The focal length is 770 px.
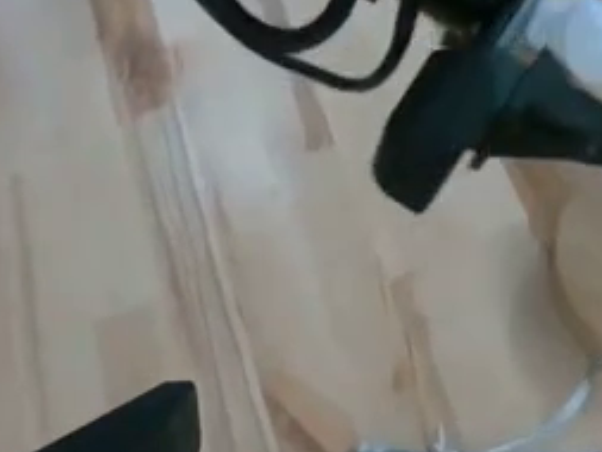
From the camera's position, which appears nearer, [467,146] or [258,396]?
[467,146]

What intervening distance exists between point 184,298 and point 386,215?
0.136m

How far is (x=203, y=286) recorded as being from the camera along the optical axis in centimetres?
50.0

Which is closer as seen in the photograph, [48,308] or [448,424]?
[448,424]

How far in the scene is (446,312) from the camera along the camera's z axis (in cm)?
45.0

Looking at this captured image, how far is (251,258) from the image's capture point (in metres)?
0.500

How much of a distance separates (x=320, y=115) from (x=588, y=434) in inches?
10.65

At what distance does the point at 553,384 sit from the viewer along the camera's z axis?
0.414 metres

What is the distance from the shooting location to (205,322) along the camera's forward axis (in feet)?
1.598

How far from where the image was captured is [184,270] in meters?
0.508

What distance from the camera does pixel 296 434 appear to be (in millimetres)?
439

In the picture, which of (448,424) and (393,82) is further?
(393,82)

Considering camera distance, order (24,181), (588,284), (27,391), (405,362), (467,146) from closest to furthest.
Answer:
(467,146) → (588,284) → (405,362) → (27,391) → (24,181)

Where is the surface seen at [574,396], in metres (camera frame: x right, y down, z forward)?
(0.149, 0.092, 0.408)

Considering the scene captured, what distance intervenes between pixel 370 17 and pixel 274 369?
0.263 meters

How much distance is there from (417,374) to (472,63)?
225mm

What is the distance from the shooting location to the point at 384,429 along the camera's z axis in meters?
0.428

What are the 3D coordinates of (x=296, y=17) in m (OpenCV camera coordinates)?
(-0.002, -0.150, 0.586)

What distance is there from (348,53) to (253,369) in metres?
0.233

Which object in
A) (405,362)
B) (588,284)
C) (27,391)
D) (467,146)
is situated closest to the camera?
(467,146)

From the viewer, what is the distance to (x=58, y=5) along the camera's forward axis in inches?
25.66

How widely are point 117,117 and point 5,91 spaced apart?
10.0 cm

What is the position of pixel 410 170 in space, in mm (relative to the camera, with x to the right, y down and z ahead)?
(39, -20, 276)
